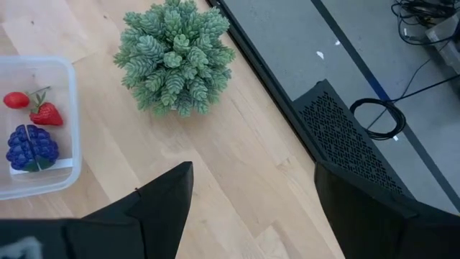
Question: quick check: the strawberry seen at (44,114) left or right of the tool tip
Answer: left

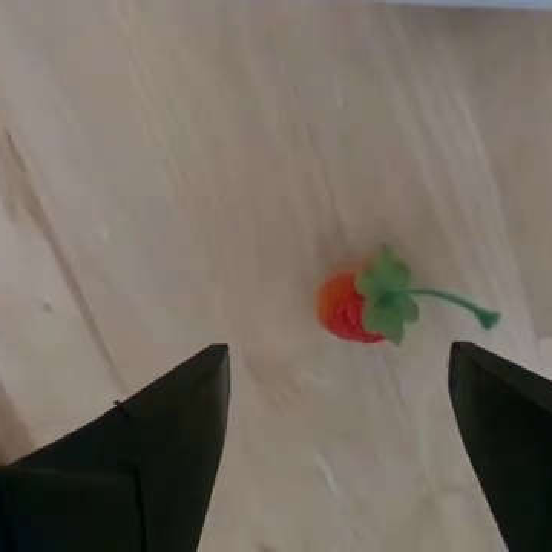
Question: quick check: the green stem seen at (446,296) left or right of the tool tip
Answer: right

